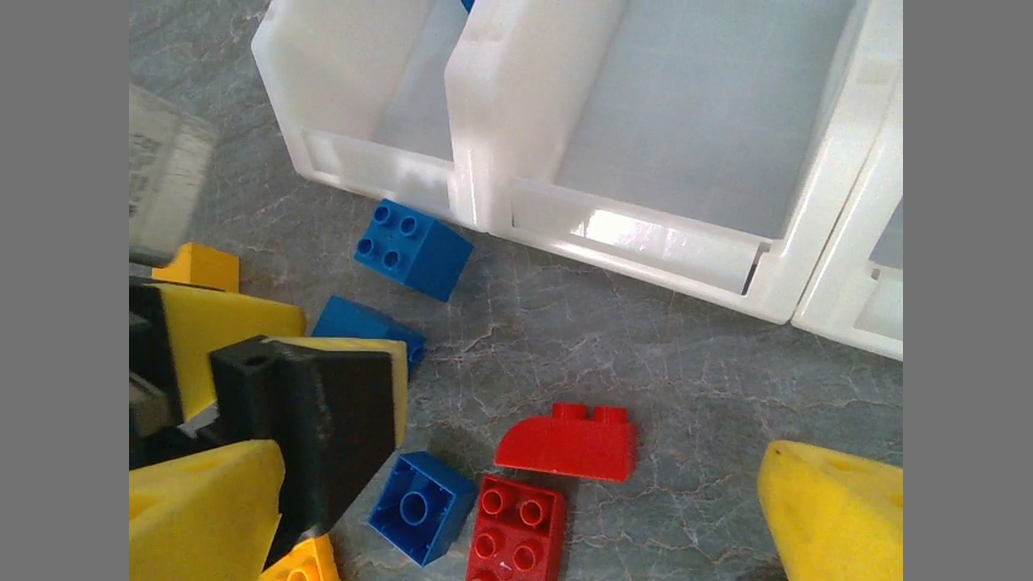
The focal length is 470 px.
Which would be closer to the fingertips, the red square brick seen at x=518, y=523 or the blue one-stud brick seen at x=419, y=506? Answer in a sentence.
Of the blue one-stud brick seen at x=419, y=506 and the red square brick seen at x=518, y=523, the fingertips are closer to the red square brick.
